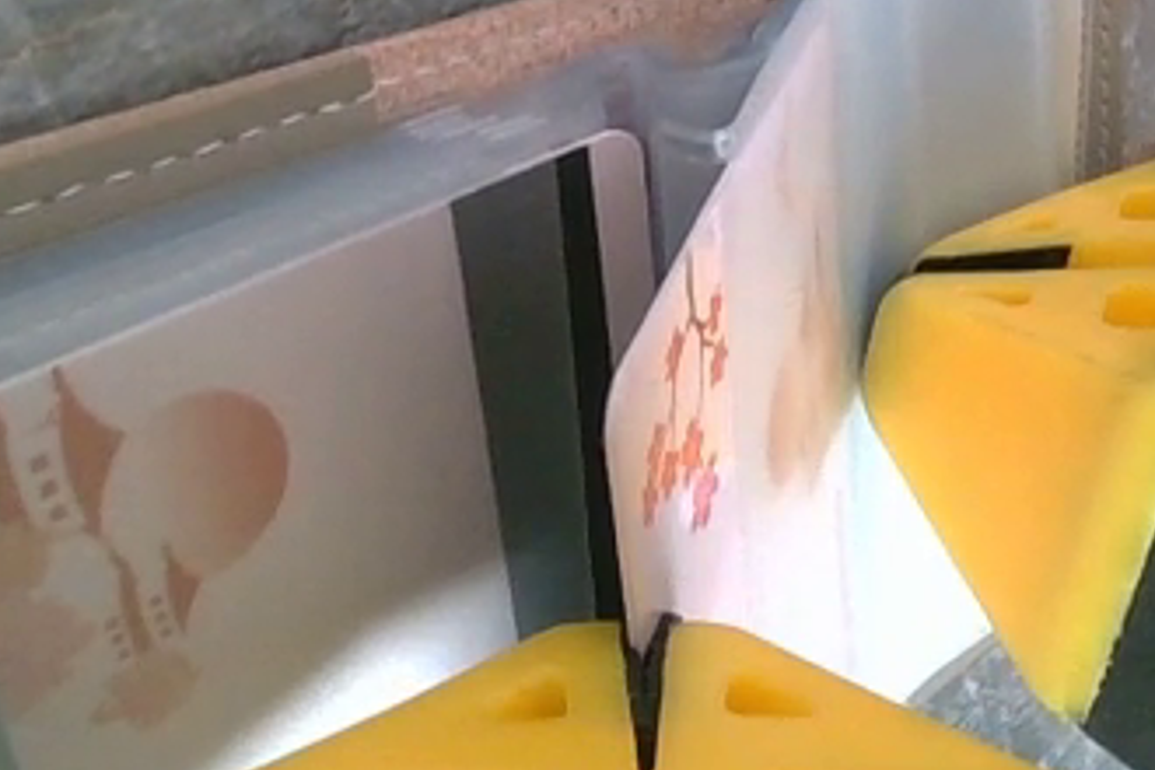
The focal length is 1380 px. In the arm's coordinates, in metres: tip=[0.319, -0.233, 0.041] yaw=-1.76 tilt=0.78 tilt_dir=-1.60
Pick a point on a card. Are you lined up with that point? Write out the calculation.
Card: pixel (229, 533)
Going straight down, the gripper lands at: (490, 591)
Gap right in the image ≈ -0.019 m
Gap up in the image ≈ 0.014 m
Image right, in the arm's axes = (cos(yaw), sin(yaw)) = (cos(-1.76), sin(-1.76)) = (-0.188, -0.982)
Image up, in the arm's axes = (-sin(yaw), cos(yaw)) = (0.982, -0.188)
Move = gap right · image right + gap up · image up = -0.019 · (-0.188, -0.982) + 0.014 · (0.982, -0.188) = (0.017, 0.016) m
Target = tip + move = (0.319, -0.233) + (0.017, 0.016) = (0.336, -0.217) m
Distance to move = √(0.017² + 0.016²) = 0.023 m
Lined up (within 0.02 m)? 0.023 ≥ 0.02, so no
